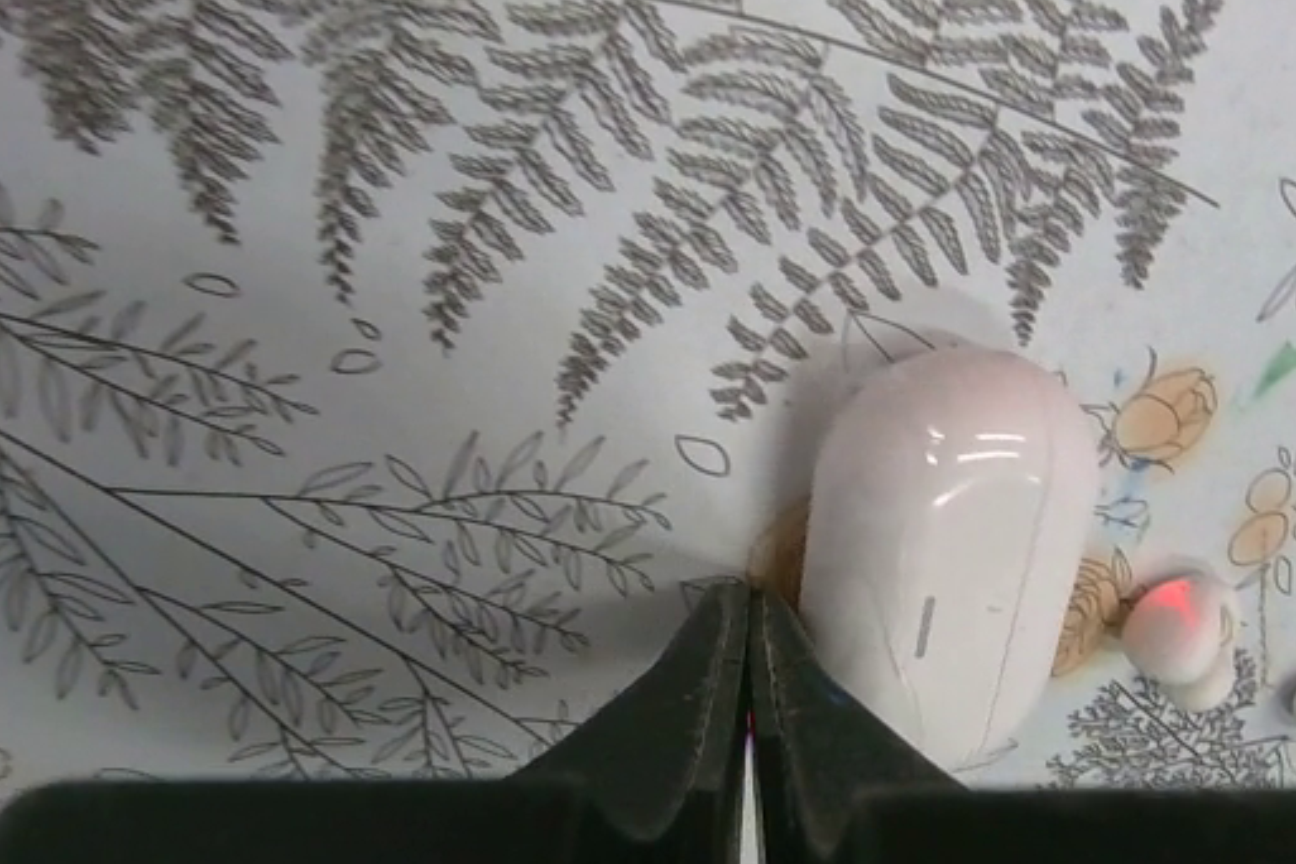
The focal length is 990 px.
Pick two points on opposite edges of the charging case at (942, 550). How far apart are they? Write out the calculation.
Real span ≈ 3.9 cm
Opposite edges: (811, 513), (1069, 586)
Apparent span = √((1069 - 811)² + (586 - 513)²) = 268 px
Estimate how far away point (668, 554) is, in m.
0.144
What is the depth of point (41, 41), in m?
0.095
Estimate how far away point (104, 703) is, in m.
0.128
